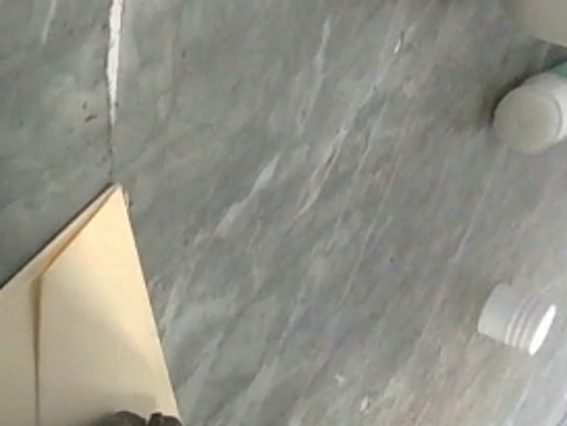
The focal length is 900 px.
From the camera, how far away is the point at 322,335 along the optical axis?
0.208 m

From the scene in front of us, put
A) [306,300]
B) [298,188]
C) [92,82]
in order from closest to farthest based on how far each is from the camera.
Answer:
[92,82] < [298,188] < [306,300]

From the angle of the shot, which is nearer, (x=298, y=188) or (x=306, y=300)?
(x=298, y=188)

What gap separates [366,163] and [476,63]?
0.052m

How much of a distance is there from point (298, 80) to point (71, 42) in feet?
0.185

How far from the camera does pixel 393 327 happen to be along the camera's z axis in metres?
0.250

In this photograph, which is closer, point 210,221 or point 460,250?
point 210,221

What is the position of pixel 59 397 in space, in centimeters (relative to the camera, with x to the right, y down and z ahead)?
(-3.3, 2.7, 12.7)

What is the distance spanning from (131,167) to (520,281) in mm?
262

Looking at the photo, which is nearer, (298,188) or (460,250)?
(298,188)

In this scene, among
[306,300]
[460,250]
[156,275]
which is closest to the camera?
[156,275]

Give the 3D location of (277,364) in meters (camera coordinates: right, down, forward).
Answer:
(-0.002, 0.033, 0.193)

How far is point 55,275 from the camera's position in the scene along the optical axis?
117 mm

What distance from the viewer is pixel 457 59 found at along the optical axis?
21.7 centimetres

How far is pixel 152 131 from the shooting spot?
12.7cm

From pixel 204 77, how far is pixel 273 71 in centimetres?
1.9

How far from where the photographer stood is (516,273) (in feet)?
1.153

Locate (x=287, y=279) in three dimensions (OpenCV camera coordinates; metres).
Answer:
(0.000, 0.014, 0.182)

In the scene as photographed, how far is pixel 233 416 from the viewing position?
7.21 inches

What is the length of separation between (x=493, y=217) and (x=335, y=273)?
108mm

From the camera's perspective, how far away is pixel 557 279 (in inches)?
16.84

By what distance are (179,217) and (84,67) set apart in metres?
0.036

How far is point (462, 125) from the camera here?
0.236m
